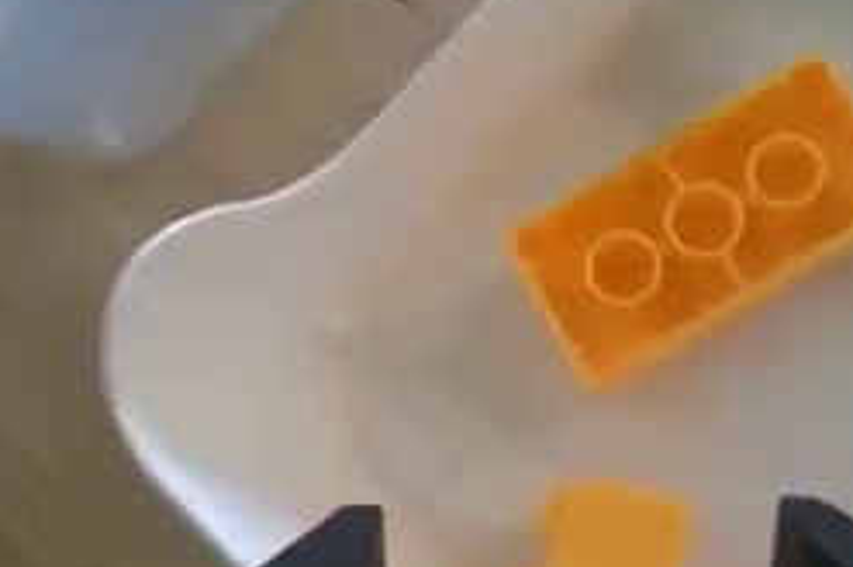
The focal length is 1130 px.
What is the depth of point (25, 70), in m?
0.185
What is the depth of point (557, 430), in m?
0.215
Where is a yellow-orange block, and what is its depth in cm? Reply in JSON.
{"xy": [764, 191], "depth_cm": 19.4}
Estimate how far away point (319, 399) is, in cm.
22.2
